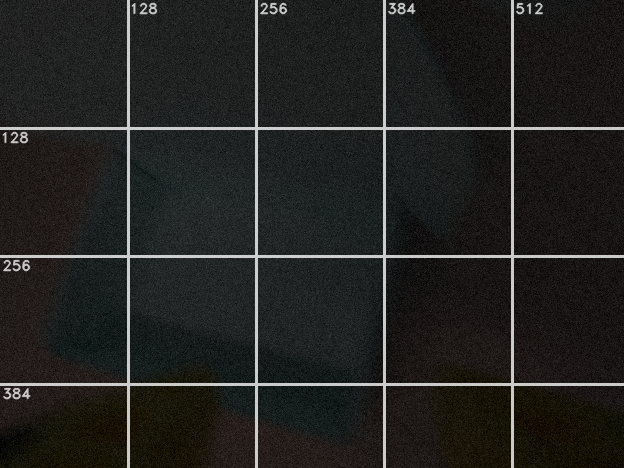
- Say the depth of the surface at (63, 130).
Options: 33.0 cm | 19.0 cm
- 19.0 cm
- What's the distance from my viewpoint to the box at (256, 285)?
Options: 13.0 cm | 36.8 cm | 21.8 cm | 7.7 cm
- 21.8 cm
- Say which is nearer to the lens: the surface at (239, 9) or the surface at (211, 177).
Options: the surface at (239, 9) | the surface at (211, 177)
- the surface at (239, 9)
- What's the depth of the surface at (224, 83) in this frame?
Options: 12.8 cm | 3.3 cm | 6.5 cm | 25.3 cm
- 12.8 cm
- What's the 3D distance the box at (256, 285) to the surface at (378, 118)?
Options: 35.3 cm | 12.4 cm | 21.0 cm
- 12.4 cm
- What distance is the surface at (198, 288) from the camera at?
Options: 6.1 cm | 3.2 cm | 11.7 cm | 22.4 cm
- 22.4 cm
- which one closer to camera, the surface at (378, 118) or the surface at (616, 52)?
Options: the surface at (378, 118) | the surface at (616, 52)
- the surface at (378, 118)
